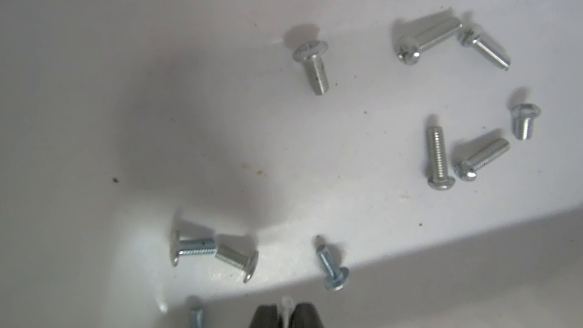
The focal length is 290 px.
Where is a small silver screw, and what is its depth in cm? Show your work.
Position in the image: (467, 167)
Endpoints: (458, 175), (509, 146)
Size in the image = √((509 - 458)² + (175 - 146)²) = 59 px
True size ≈ 2.2 cm
Depth = focal length × true size / size in the image = 290 × 2.2 / 59 = 10.8 cm
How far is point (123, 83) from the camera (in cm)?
8.4
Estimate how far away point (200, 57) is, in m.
0.086
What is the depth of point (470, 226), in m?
0.121
